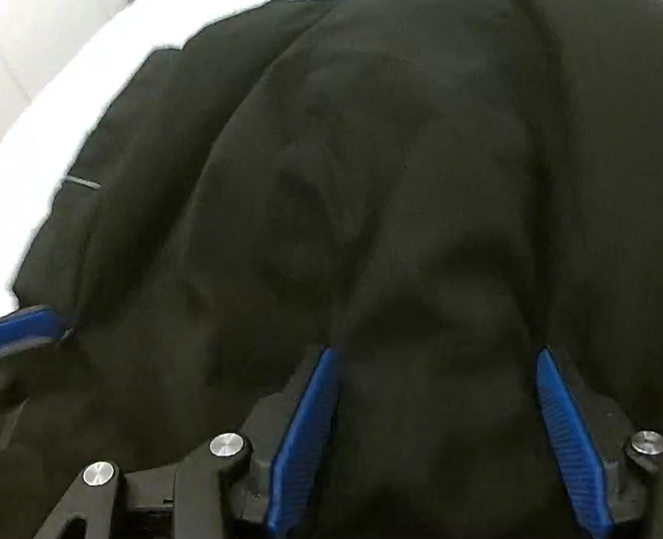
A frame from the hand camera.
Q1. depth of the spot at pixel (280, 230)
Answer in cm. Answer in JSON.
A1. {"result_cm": 15.4}

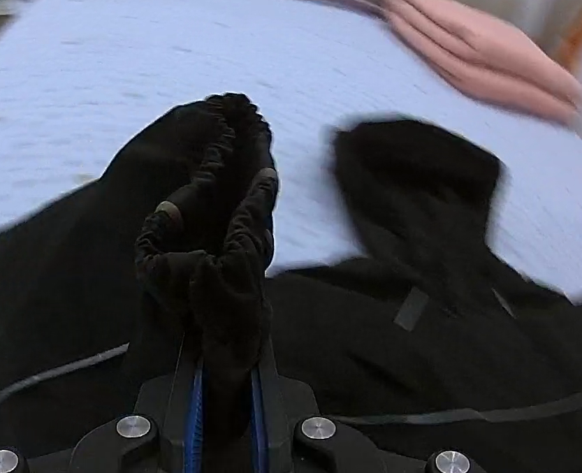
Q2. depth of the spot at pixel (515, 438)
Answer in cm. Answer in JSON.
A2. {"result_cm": 35.3}

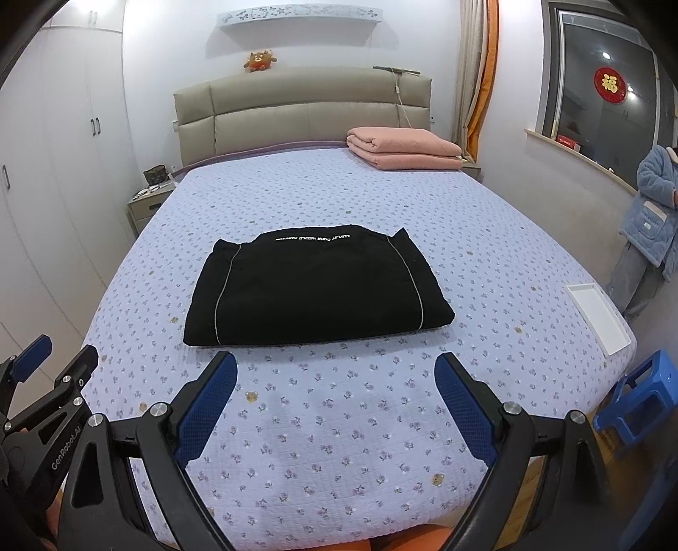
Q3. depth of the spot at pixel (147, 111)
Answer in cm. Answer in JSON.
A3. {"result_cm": 130.7}

